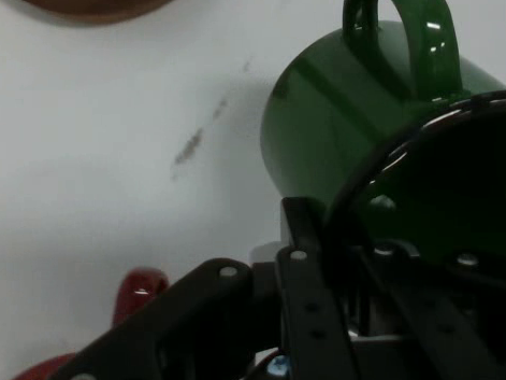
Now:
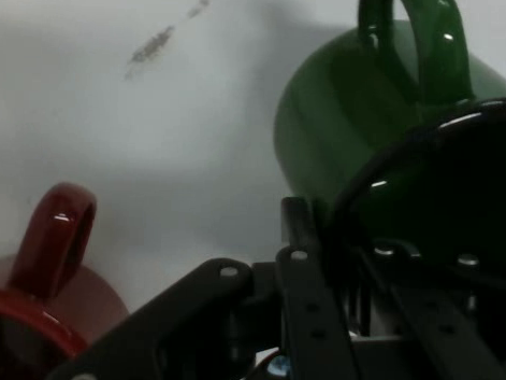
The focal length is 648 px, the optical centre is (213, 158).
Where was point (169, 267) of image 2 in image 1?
hidden
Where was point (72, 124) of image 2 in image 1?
[137, 227]
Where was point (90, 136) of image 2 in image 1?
[154, 234]
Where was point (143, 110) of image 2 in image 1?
[193, 202]
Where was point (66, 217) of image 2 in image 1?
[144, 291]
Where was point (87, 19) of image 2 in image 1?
[132, 140]
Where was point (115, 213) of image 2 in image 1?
hidden
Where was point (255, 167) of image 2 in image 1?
hidden
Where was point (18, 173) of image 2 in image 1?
[101, 280]
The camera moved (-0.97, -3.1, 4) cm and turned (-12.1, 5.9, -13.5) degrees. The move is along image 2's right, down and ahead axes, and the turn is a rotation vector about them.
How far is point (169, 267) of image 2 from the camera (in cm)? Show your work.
In image 1: hidden, so can't triangulate
Depth by eye ≈ 27.7 cm
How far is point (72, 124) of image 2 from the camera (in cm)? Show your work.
In image 1: (137, 227)
Lens distortion: small
Without the rotation = (137, 227) rotated by (12.1, -5.9, 13.5) degrees = (70, 63)
Shift in y = 63 − 124 = -61 px
Pixels from centre = 63 − 158 = -95 px
Depth = (focal length × move down − pixels from centre × move ahead) / shift = (648 × (-3.1) − (-95) × 4) / (-61) = (-2008.8 − (-380)) / (-61) = -1628.8 / (-61) = 26.7 cm
